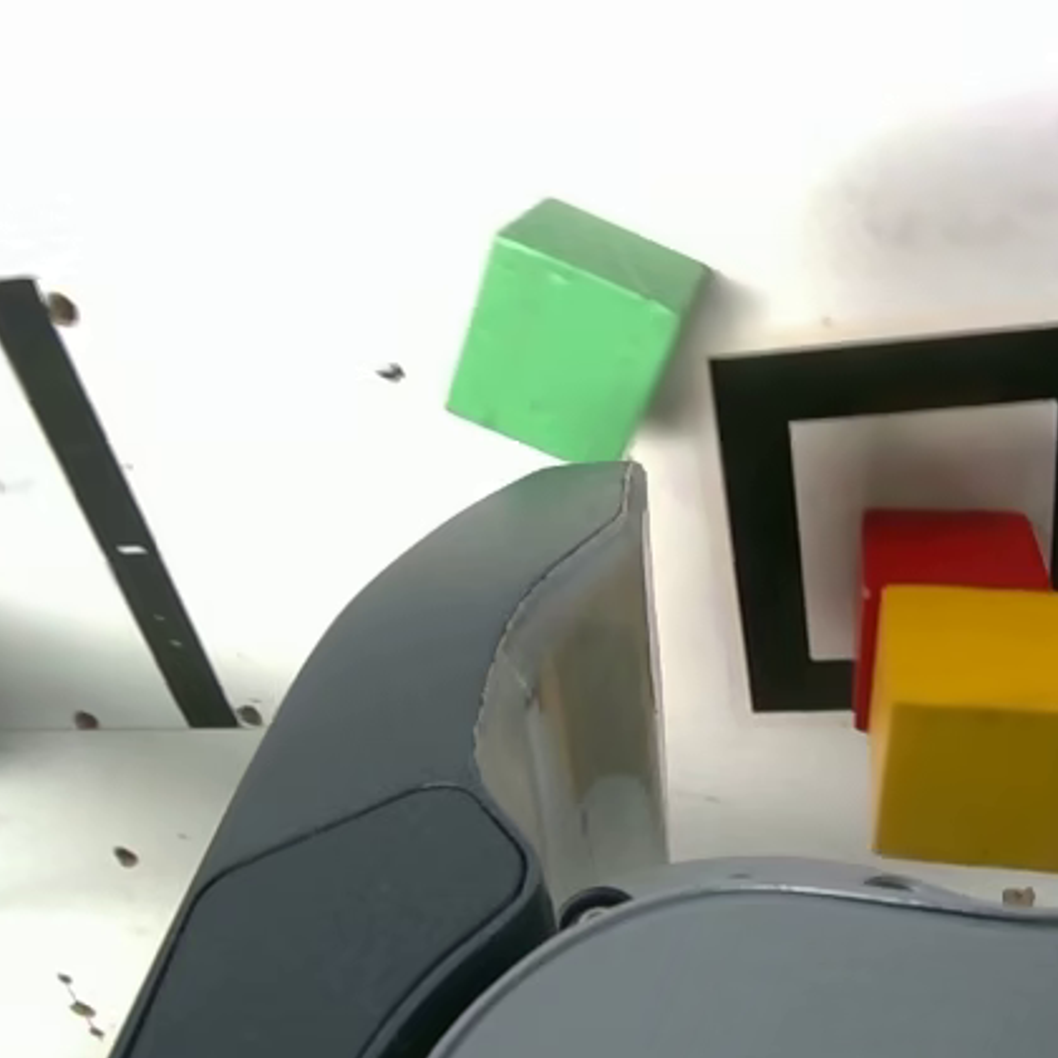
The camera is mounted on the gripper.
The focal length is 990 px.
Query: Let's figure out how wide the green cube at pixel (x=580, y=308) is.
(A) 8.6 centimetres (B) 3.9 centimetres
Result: (B)
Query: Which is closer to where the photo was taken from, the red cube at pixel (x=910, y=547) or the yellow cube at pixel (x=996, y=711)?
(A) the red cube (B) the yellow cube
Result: (B)
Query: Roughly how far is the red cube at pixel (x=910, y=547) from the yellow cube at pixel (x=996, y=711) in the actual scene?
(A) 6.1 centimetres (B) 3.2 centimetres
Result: (A)
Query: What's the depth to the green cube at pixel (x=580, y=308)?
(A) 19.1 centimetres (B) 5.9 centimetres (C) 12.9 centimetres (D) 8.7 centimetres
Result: (A)
